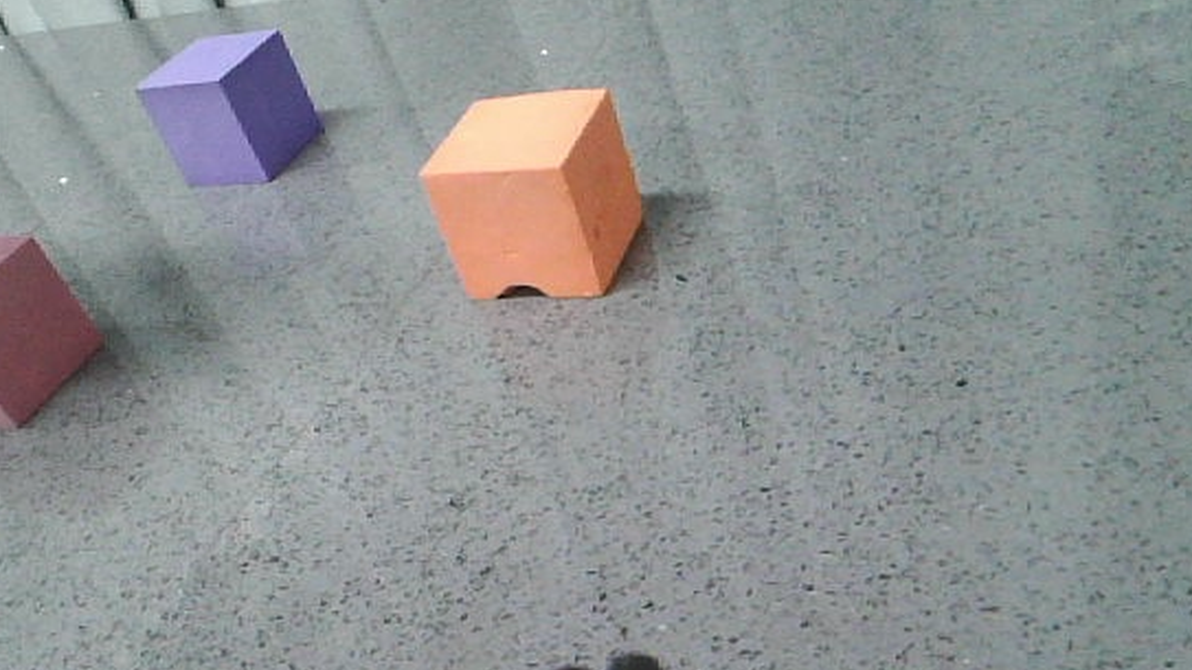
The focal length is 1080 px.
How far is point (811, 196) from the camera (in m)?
0.450
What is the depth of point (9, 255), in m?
0.456
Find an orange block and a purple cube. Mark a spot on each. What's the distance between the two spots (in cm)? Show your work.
Orange block: at (530, 179), depth ~ 40.2 cm
Purple cube: at (227, 102), depth ~ 56.6 cm
Difference in the image plane ~ 18.6 cm
Depth difference = 56.6 - 40.2 = 16.4 cm
Straight-line distance = sqrt(difference in the image plane**2 + depth difference**2) = sqrt(18.6**2 + 16.4**2) = 24.8 cm
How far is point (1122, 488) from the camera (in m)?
0.301
